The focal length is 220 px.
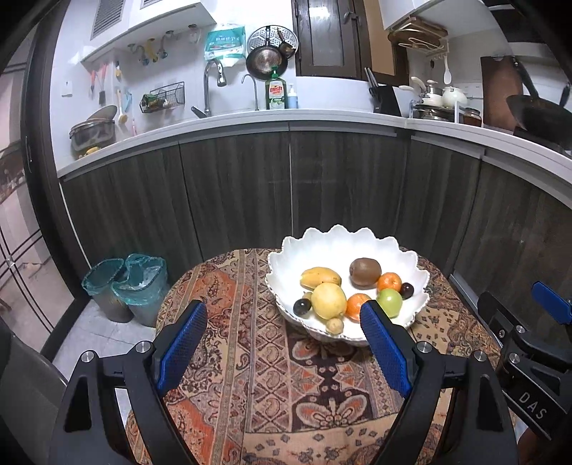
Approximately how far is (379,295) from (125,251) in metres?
1.130

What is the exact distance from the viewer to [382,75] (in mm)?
1013

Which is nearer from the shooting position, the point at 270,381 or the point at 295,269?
the point at 270,381

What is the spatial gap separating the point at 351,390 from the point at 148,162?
92.8 centimetres

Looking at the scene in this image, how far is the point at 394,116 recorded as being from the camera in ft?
2.016

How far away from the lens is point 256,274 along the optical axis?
45.2 centimetres

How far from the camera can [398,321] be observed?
301 millimetres

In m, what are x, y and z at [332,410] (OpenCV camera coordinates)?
(0.060, 0.207, 0.210)

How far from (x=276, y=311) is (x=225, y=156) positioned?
57.9 cm

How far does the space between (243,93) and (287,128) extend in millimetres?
610

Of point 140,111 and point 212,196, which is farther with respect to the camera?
point 140,111

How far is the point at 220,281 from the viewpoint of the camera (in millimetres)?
434

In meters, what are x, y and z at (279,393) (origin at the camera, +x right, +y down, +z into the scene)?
(-0.006, 0.194, 0.236)

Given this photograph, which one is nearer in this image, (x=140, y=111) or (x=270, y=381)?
(x=270, y=381)

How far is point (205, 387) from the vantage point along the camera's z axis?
23.7cm

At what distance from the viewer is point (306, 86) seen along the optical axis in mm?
1012

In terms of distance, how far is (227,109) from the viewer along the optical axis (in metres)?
1.059
